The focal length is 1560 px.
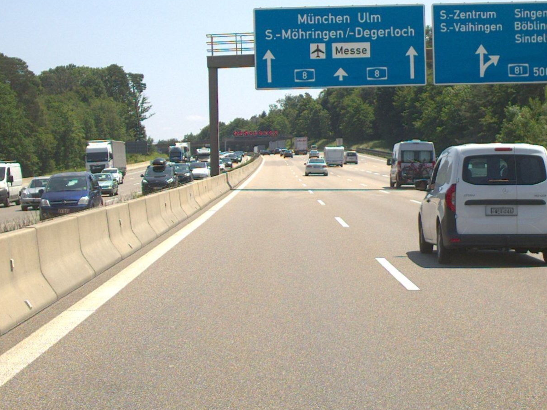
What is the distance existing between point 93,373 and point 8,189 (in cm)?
6657

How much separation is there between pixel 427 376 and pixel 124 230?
13.6m

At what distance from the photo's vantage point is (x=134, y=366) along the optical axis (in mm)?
11486

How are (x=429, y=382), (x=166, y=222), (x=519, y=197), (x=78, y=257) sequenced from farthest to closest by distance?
1. (x=166, y=222)
2. (x=519, y=197)
3. (x=78, y=257)
4. (x=429, y=382)

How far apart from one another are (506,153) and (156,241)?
8.14 metres

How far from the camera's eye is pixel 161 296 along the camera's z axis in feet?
57.1

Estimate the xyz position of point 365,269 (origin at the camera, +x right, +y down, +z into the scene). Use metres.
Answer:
(1.26, 0.89, 21.45)

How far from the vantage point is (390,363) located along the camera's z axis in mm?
11626

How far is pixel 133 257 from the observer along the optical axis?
77.3ft

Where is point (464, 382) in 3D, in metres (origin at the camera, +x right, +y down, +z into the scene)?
(1.31, 1.20, 10.62)

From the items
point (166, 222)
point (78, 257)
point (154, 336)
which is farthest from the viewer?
point (166, 222)

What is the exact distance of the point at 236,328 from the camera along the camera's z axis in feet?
46.4

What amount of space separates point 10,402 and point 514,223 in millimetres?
12530

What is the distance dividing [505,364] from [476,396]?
5.52 feet

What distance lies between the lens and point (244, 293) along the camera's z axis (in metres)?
17.6

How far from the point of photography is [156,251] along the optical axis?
25392mm

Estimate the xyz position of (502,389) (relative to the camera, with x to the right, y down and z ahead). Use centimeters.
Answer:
(153, 123, 1039)

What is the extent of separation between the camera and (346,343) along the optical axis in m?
13.0

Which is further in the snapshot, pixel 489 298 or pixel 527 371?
pixel 489 298

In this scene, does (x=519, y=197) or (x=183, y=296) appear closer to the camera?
(x=183, y=296)

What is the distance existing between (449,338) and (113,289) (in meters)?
5.87

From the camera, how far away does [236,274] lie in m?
20.7

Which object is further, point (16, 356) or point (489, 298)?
point (489, 298)
